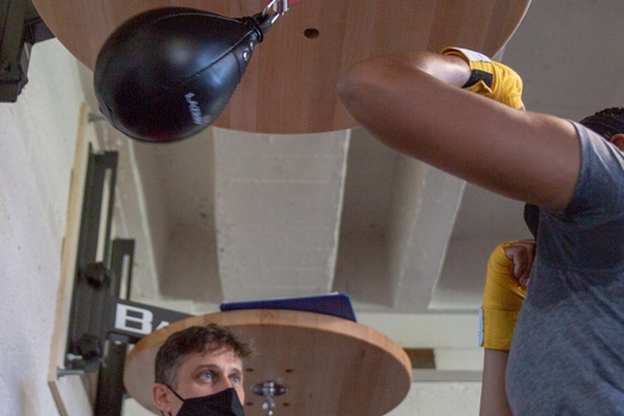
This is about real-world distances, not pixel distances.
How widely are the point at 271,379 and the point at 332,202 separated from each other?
1.06m

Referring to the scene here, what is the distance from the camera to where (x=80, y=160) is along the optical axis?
11.0 feet

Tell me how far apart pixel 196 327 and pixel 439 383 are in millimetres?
2429

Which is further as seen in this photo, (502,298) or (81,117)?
(81,117)

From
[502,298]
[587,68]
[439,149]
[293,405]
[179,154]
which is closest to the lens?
[439,149]

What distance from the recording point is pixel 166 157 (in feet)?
14.3

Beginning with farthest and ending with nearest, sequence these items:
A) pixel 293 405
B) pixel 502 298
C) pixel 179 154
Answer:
pixel 179 154, pixel 293 405, pixel 502 298

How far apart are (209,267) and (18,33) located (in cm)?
283

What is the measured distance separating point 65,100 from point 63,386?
32.9 inches

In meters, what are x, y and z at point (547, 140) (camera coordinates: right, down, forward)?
(0.22, -0.06, 0.97)

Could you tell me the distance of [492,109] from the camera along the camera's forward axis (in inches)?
38.6

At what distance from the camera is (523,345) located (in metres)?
1.02

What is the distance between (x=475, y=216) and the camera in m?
4.65

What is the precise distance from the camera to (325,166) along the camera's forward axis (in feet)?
11.9

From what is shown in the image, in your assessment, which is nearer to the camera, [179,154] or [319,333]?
[319,333]

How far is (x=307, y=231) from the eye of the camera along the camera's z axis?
4.00 metres

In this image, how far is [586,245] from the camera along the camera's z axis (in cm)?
99

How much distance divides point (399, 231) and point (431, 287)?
0.28 metres

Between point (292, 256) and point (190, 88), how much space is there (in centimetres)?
278

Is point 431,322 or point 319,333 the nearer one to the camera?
point 319,333

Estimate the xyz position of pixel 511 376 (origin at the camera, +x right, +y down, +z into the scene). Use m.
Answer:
(0.20, 0.17, 1.03)

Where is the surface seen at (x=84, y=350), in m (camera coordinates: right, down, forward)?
(-0.63, 0.40, 2.95)

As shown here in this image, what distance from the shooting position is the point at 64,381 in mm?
2992
